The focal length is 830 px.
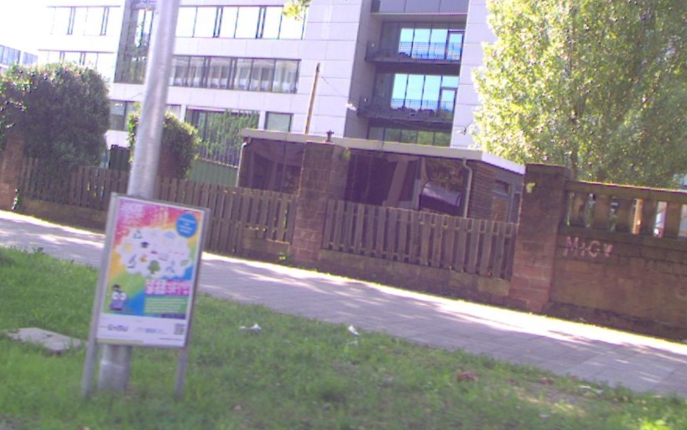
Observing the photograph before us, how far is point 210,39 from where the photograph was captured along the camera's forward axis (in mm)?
62143

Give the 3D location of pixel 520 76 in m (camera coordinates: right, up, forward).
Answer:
(6.24, 4.73, 29.41)

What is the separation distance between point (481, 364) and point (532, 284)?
6.49 meters

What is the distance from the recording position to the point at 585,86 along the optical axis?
25961 millimetres

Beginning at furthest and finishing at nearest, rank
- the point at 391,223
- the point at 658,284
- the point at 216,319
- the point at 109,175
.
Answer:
the point at 109,175 → the point at 391,223 → the point at 658,284 → the point at 216,319

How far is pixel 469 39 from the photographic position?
52.4m

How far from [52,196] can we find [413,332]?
13.7 metres

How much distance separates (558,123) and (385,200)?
13232mm

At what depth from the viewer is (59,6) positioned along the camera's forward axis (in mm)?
70549

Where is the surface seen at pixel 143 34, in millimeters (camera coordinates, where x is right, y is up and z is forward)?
(-16200, 14002, 66031)

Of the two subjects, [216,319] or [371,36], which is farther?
[371,36]

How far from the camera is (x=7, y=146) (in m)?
22.2

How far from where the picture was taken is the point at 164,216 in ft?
17.1

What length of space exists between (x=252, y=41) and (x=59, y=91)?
1592 inches

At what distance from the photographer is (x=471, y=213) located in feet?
55.3

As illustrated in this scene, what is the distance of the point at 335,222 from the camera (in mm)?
16928

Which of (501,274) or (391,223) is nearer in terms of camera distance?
(501,274)

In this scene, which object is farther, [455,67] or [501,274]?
[455,67]

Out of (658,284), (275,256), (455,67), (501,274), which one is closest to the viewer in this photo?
(658,284)

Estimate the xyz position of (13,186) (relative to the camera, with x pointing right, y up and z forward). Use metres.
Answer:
(-8.73, 0.73, 21.57)

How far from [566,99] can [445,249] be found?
13813 mm

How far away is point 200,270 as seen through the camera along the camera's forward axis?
534cm

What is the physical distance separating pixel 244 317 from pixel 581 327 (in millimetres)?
6436
